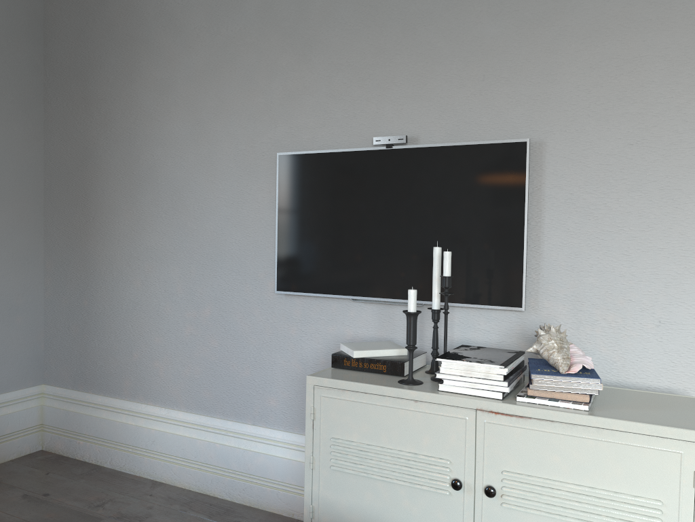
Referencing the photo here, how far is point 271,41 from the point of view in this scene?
2645 millimetres

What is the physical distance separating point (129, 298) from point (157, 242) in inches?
13.6

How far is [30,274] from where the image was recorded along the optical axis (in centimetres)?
331

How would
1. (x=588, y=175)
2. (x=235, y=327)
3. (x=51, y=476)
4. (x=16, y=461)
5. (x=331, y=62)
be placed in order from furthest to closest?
(x=16, y=461) → (x=51, y=476) → (x=235, y=327) → (x=331, y=62) → (x=588, y=175)

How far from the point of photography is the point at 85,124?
3196mm

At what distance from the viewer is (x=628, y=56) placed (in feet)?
6.55

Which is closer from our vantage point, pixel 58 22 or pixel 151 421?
pixel 151 421

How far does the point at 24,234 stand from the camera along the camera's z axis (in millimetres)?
3272

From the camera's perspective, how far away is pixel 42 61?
333cm

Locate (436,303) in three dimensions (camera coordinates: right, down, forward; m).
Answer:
(0.31, 0.16, 2.06)

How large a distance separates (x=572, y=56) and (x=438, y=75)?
48 centimetres

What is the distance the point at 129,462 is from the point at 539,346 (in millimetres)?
2236

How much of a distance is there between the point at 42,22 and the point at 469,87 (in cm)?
249

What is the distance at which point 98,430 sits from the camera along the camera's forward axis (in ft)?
10.3

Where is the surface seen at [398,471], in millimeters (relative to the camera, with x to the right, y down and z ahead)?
(155, 657, 1849)

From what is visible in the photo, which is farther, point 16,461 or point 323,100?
point 16,461

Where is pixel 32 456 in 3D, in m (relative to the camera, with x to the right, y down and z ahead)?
(-1.70, 1.08, 3.26)

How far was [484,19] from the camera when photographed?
2213mm

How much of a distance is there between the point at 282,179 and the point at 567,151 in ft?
3.81

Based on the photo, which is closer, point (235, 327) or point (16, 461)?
point (235, 327)

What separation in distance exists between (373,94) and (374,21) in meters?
0.29

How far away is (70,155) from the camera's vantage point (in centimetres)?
326

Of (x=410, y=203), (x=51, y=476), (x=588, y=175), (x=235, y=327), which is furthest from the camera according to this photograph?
(x=51, y=476)
